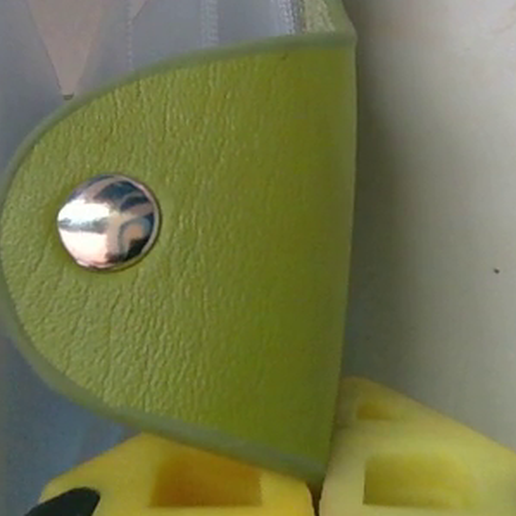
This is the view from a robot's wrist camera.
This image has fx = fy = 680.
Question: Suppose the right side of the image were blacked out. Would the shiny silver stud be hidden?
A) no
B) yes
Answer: A

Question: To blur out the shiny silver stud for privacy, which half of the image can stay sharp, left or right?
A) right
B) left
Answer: A

